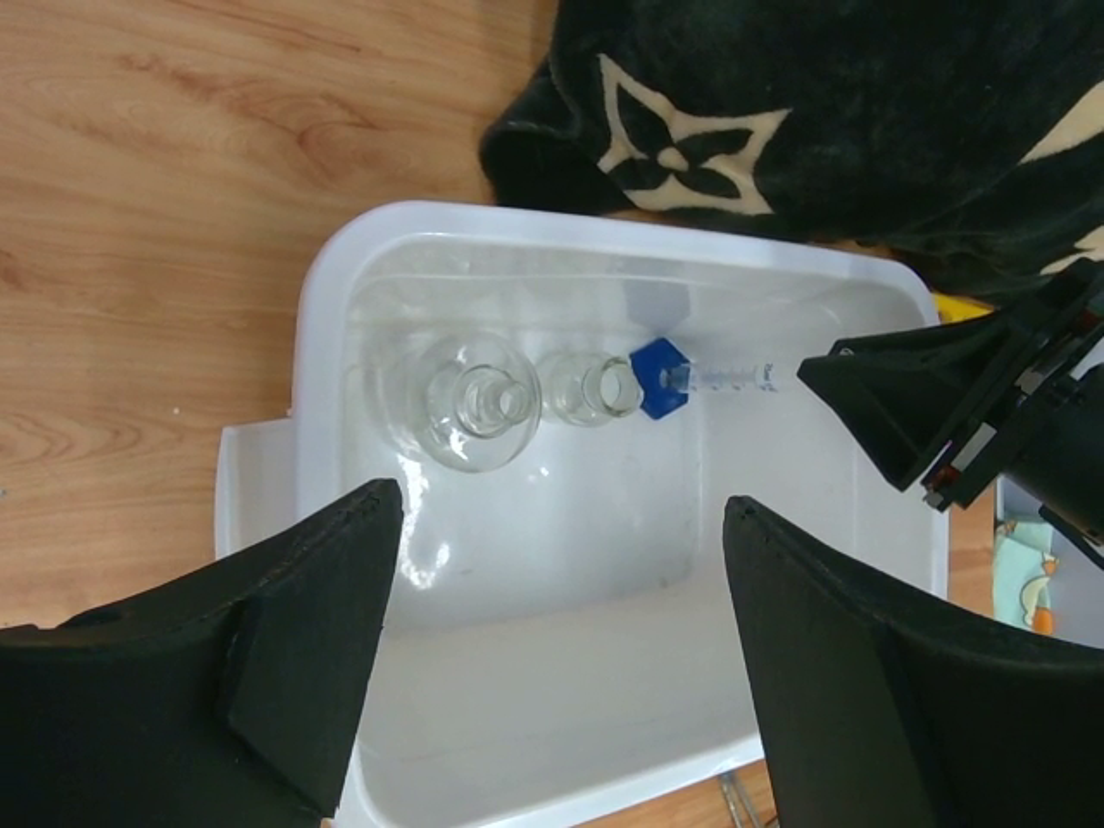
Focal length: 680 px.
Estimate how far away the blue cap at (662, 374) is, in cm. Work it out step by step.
Actual size ≈ 5.3 cm
Endpoints: (654, 340), (672, 411)
Apparent size = √((672 − 654)² + (411 − 340)²) = 73 px
Distance = focal length × actual size / apparent size = 680 × 5.3 / 73 = 49.4 cm
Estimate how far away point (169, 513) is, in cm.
34.7
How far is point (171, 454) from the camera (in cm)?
34.7
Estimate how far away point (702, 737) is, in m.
0.296
